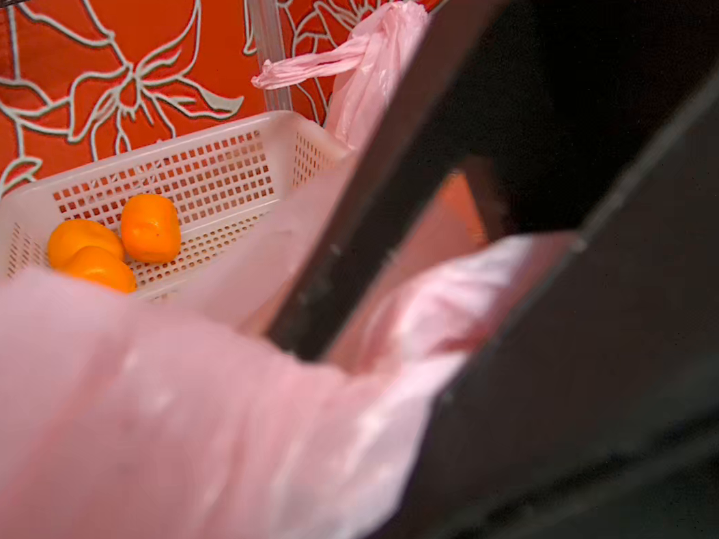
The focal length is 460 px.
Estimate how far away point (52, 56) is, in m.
0.551
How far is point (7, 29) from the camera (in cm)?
50.6
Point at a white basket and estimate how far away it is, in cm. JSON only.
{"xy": [224, 172], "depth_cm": 58.2}
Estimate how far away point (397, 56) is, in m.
0.454
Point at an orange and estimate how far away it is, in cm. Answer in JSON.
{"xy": [151, 228], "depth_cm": 49.6}
